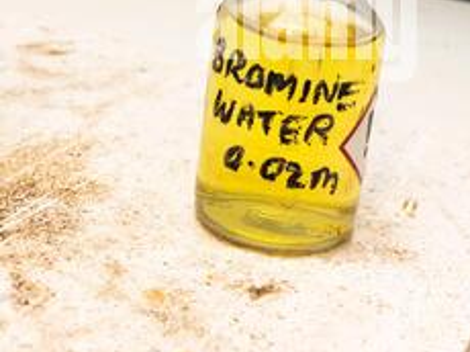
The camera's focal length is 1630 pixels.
Input: how long the yellow liquid in bottle at (287,129) in real life
Output: 5.7 cm.
Input: The yellow liquid in bottle at (287,129) width?
Output: 3.9 cm.
